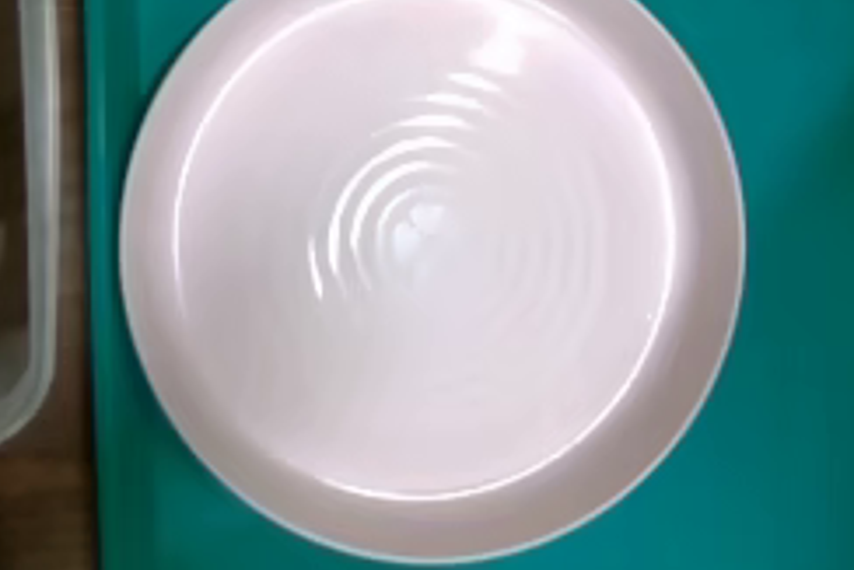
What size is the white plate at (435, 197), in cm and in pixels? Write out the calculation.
Actual size ≈ 18.5 cm
Edges: (210, 465), (653, 23)
Size in pixels = √((653 - 210)² + (465 - 23)²) = 626 px
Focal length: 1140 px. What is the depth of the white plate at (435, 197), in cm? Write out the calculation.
Distance = focal length · actual size / size in pixels = 1140 · 18.5 / 626 = 33.7 cm
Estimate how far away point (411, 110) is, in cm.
34.7
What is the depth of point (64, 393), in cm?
33.9
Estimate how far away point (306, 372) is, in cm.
34.1
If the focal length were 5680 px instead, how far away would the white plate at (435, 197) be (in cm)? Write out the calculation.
Distance = focal length · actual size / size in pixels = 5680 · 18.5 / 626 = 167.9 cm
